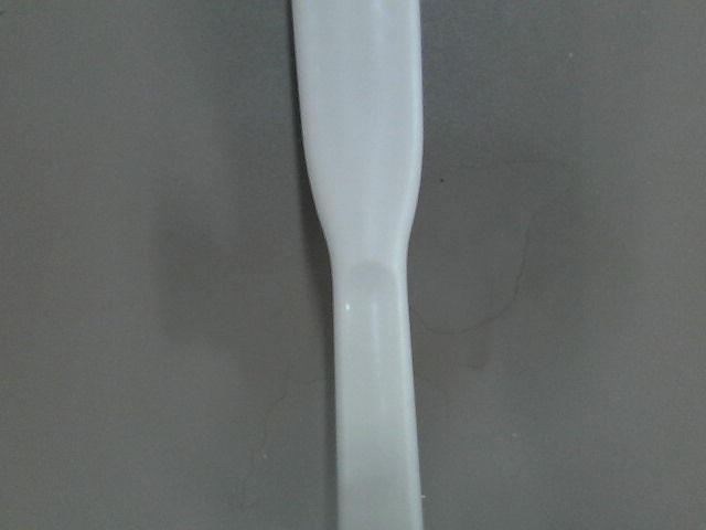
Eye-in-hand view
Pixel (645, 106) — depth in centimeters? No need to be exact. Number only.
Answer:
21
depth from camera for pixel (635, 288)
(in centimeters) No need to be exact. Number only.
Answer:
22
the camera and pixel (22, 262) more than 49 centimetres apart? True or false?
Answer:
False
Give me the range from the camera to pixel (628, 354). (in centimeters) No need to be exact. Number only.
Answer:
22
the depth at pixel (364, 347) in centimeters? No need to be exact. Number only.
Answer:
20
